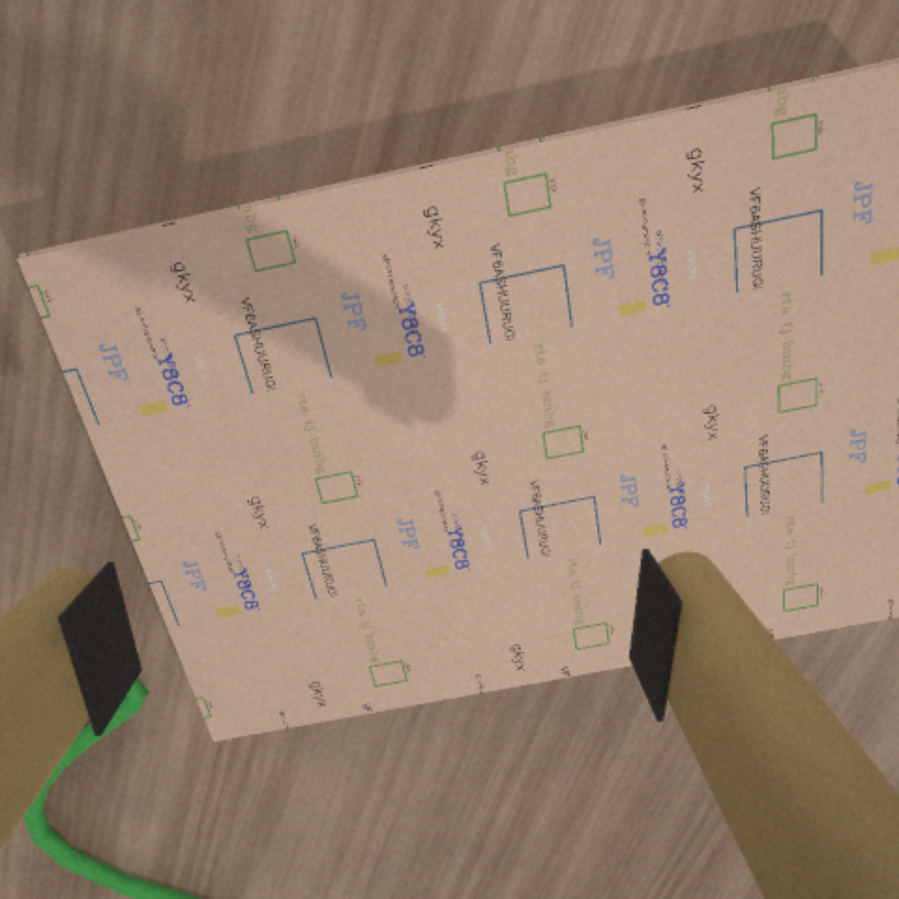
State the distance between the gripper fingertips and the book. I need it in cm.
7.0
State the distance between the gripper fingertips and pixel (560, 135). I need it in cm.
11.0
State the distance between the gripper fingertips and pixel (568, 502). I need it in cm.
7.3
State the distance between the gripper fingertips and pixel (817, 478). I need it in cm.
12.6
